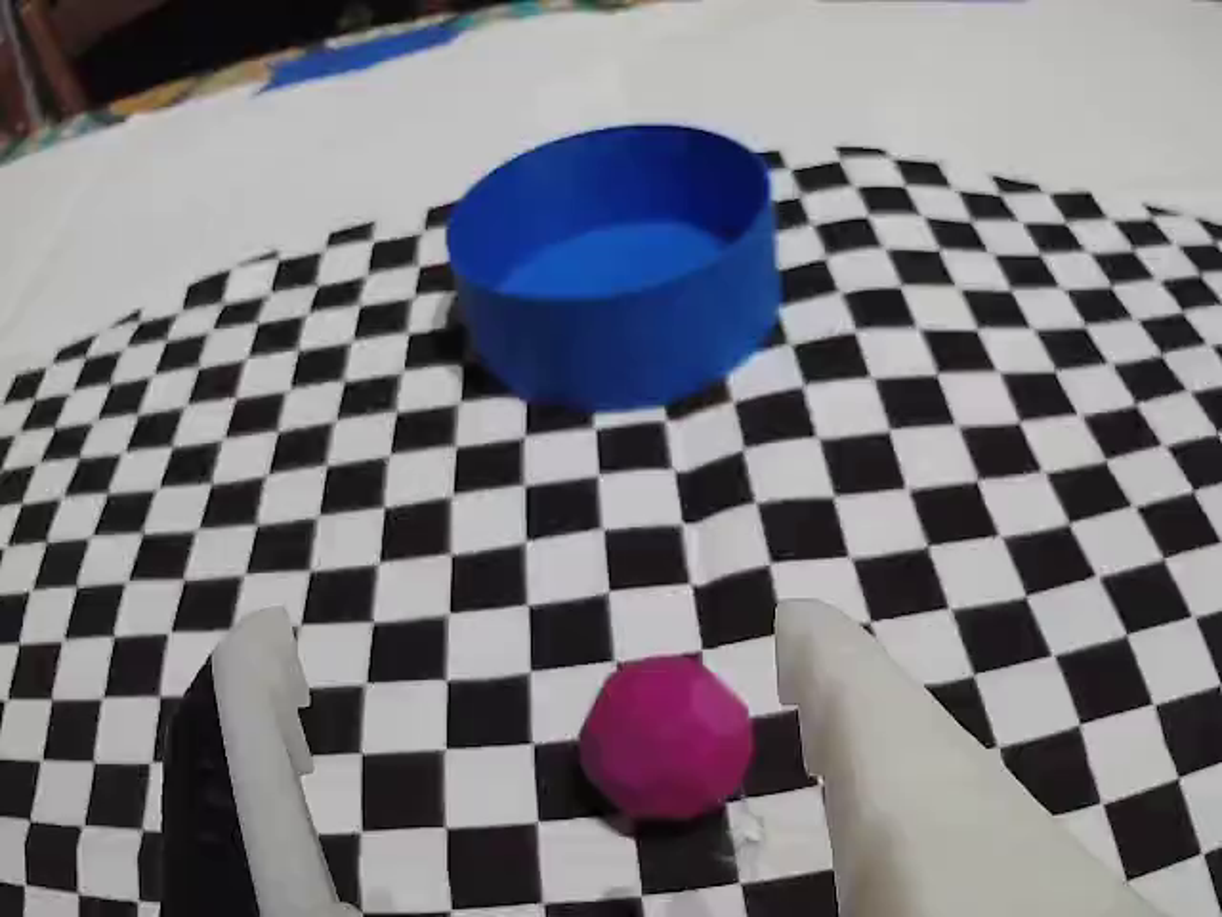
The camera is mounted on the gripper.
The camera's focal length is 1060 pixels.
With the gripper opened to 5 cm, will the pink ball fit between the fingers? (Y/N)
Y
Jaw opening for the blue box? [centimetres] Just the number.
9.1
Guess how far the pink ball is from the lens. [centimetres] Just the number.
18.7
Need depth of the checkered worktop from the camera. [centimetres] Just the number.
28.6
